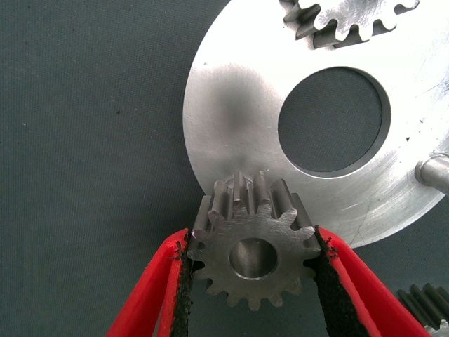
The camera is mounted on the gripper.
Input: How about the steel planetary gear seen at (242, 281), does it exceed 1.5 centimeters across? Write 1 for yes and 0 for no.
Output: 1
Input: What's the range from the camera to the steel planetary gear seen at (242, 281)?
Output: 8.7 centimeters
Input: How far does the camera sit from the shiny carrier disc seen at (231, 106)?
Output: 12.1 centimeters
